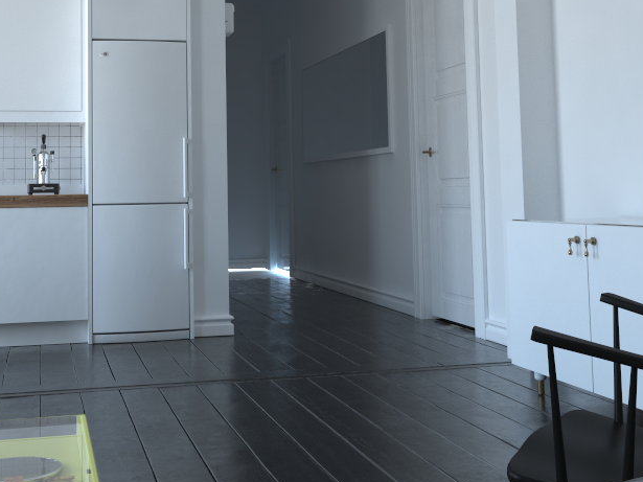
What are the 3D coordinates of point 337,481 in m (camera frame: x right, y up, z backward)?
(0.04, -0.72, -2.90)

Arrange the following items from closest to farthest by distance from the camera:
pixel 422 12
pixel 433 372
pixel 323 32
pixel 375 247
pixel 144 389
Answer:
pixel 144 389 → pixel 433 372 → pixel 422 12 → pixel 375 247 → pixel 323 32

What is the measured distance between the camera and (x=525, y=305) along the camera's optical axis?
3985 mm

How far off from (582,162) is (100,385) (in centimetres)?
250

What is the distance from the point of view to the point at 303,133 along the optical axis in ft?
29.4

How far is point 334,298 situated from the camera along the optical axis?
7.66m

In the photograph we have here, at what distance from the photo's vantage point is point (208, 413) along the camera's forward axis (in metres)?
3.76

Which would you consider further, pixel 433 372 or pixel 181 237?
pixel 181 237

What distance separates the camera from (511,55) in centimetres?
468

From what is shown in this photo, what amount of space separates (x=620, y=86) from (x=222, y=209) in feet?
8.31

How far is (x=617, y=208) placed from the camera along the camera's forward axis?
4.28 m

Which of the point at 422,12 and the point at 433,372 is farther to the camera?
the point at 422,12

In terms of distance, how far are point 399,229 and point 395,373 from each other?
2.34 m

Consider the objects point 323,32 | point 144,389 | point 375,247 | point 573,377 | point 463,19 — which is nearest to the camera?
point 573,377

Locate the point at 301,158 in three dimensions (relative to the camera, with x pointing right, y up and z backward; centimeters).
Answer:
(-19, 81, -905)

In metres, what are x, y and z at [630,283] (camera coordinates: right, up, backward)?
(1.06, -0.14, -3.29)

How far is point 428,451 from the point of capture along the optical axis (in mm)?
3230

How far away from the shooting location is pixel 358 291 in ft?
25.0

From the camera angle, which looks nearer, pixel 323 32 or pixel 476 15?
pixel 476 15

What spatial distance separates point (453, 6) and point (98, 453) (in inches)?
150

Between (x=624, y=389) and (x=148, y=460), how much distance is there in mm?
1647

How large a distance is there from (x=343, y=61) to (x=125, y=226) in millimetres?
3028

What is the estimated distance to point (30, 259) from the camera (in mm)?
5322
